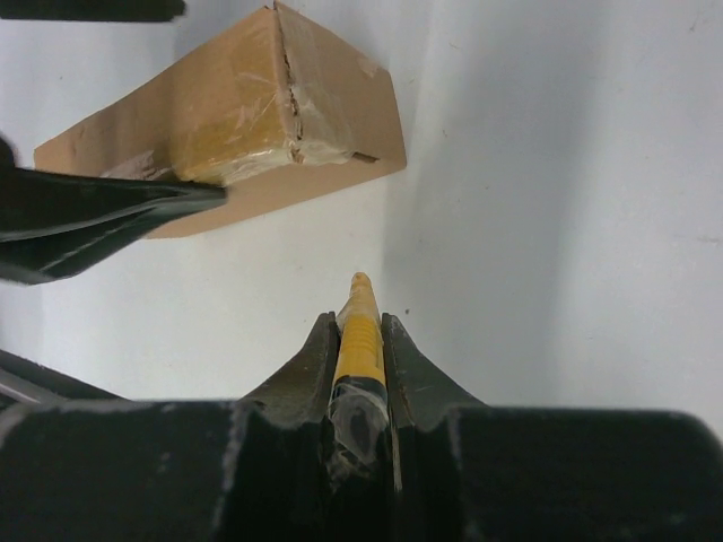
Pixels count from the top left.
farther-by point column 45, row 116 vs the yellow knife at pixel column 359, row 303: 265 millimeters
lens-to-point column 125, row 92 distance: 347 millimeters
point column 250, row 357 depth value: 305 millimeters
depth to point column 363, row 291: 160 millimeters
point column 668, row 189 camera depth: 180 millimeters
range to point column 57, row 146: 226 millimeters
range to point column 504, row 321: 218 millimeters
measured distance the yellow knife at pixel column 359, row 303 to point column 57, row 146: 190 millimeters
